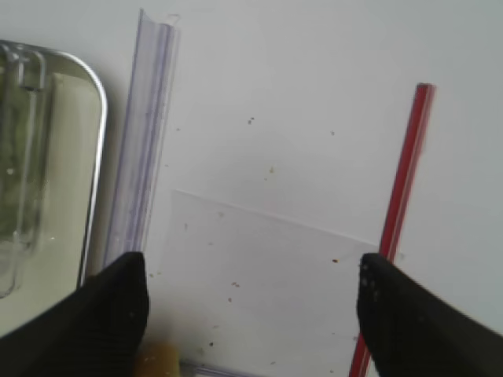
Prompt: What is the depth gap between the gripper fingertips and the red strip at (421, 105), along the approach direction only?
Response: About 14.3 centimeters

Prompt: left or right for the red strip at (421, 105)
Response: Right

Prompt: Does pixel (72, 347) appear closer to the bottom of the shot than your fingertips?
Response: Yes

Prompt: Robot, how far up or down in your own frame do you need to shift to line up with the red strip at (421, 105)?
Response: Up by 2.7 centimeters

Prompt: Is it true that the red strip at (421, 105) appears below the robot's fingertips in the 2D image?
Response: No

